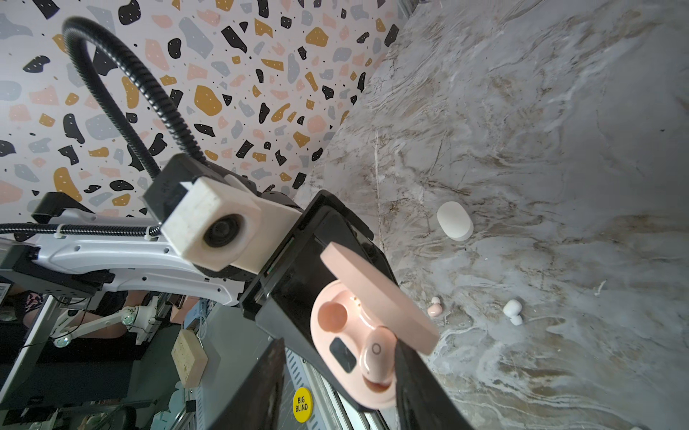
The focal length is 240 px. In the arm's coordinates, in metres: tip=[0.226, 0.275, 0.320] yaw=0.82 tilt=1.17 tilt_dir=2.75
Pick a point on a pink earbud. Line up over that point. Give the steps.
Pink earbud: at (376, 359)
Where the gripper would land: (369, 353)
Error right in the picture ≈ 0.003 m
Error up in the picture ≈ -0.002 m
Picture right, in the arm's axes = (cos(yaw), sin(yaw)) = (cos(0.82), sin(0.82)) = (0.682, 0.731)
Picture up, in the arm's axes = (-sin(yaw), cos(yaw)) = (-0.731, 0.682)
Move = error right × picture right + error up × picture up = 0.003 × (0.682, 0.731) + (-0.002) × (-0.731, 0.682) = (0.004, 0.001) m
Target = tip + move = (0.226, 0.275) + (0.004, 0.001) = (0.230, 0.276) m
Distance to move = √(0.004² + 0.001²) = 0.004 m
Already lined up (within 0.02 m)? 0.004 < 0.02, so yes
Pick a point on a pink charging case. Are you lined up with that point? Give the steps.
Pink charging case: at (376, 305)
Where the gripper would land: (369, 353)
Error right in the picture ≈ 0.021 m
Error up in the picture ≈ 0.013 m
Picture right, in the arm's axes = (cos(yaw), sin(yaw)) = (cos(0.82), sin(0.82)) = (0.682, 0.731)
Picture up, in the arm's axes = (-sin(yaw), cos(yaw)) = (-0.731, 0.682)
Move = error right × picture right + error up × picture up = 0.021 × (0.682, 0.731) + 0.013 × (-0.731, 0.682) = (0.005, 0.024) m
Target = tip + move = (0.226, 0.275) + (0.005, 0.024) = (0.231, 0.299) m
Distance to move = √(0.005² + 0.024²) = 0.025 m
Lined up (within 0.02 m)? 0.025 ≥ 0.02, so no
